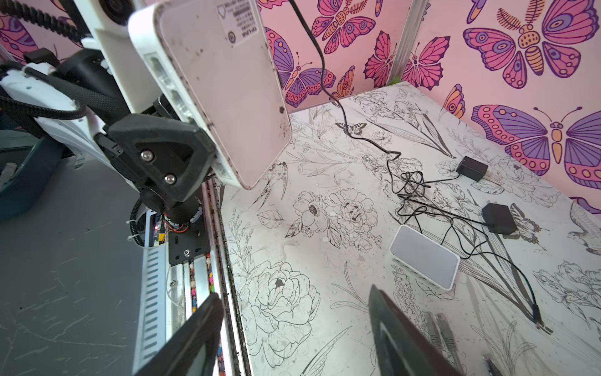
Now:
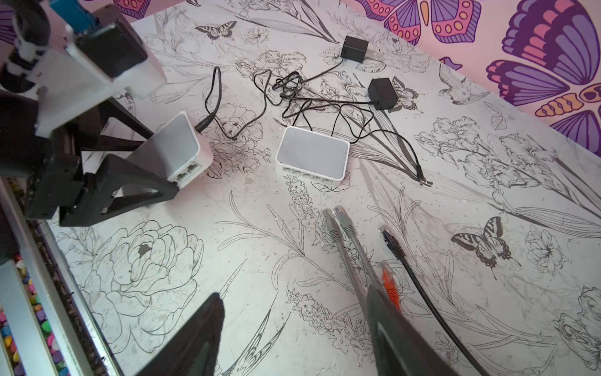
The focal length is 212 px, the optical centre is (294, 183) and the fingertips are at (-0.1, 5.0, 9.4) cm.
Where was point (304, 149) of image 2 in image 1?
[415, 249]
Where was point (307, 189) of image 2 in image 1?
[411, 284]
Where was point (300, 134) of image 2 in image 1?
[413, 234]
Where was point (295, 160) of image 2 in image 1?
[405, 256]
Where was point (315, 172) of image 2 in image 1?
[423, 273]
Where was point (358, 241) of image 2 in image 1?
[458, 357]
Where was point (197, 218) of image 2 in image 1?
[318, 274]
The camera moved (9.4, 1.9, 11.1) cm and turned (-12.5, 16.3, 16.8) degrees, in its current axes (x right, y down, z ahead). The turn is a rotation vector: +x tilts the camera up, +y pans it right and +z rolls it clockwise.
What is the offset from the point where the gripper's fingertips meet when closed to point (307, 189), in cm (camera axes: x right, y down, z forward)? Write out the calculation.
Same point in image 1: (411, 284)
Lens distortion: small
Without the rotation = (411, 284) rotated by (12.5, -16.3, -16.8) degrees = (351, 201)
Shift in x = 351 - 307 = 44 px
Pixels from centre = 351 - 294 = 57 px
Depth = (focal length * move right - pixels from centre * move ahead) / shift = (212 * 9.4 - 57 * 11.1) / 44 = (1992.8 - 632.7) / 44 = 1360.1 / 44 = 30.9 cm
Right of the camera = (x - centre x) * depth / focal length = (307 - 294) * 30.9 / 212 = 1.9 cm
Down from the camera = (y - centre y) * depth / focal length = (189 - 183) * 30.9 / 212 = 0.9 cm
From the fingertips = (right, down, depth) - fingertips = (1.9, 0.9, 30.9) - (-0.1, 5.0, 9.4) = (2.0, -4.1, 21.5) cm
Between the fingers? no
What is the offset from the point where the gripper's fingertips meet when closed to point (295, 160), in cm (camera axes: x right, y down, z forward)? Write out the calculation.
Same point in image 1: (405, 256)
Lens distortion: small
Without the rotation = (405, 256) rotated by (12.5, -16.3, -16.8) degrees = (342, 181)
Shift in x = 342 - 295 = 47 px
Pixels from centre = 342 - 294 = 48 px
Depth = (focal length * move right - pixels from centre * move ahead) / shift = (212 * 9.4 - 48 * 11.1) / 47 = (1992.8 - 532.8) / 47 = 1460 / 47 = 31.1 cm
Right of the camera ≈ 0.1 cm
Down from the camera ≈ -3.0 cm
From the fingertips = (right, down, depth) - fingertips = (0.1, -3.0, 31.1) - (-0.1, 5.0, 9.4) = (0.2, -8.0, 21.7) cm
Between the fingers? no
